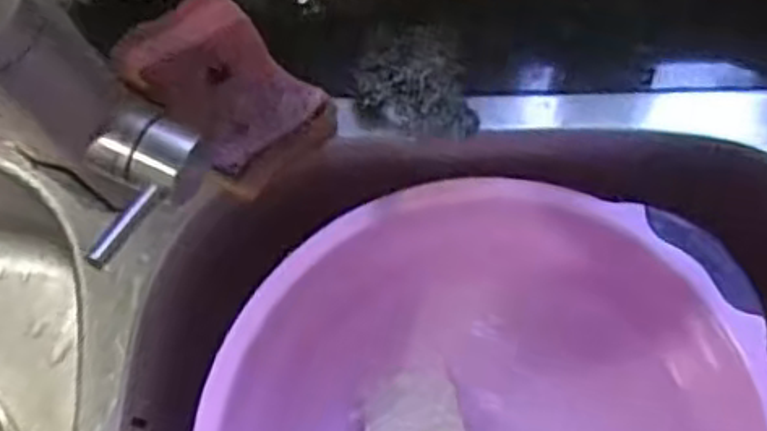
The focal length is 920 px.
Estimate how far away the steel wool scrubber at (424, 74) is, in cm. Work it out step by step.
Edge pixels: (352, 81), (464, 81)
Real span ≈ 6.5 cm
Span in pixels = 464 - 352 = 112 px
Distance from the camera = focal length × real span / span in pixels = 920 × 6.5 / 112 = 53.4 cm
